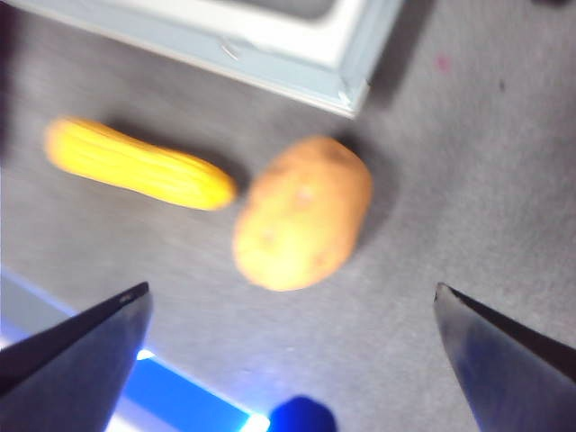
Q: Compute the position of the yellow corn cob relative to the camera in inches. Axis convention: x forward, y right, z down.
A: (10.4, -5.4, -1.7)
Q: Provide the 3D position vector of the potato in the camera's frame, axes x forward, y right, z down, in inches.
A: (8.1, 0.1, 0.2)
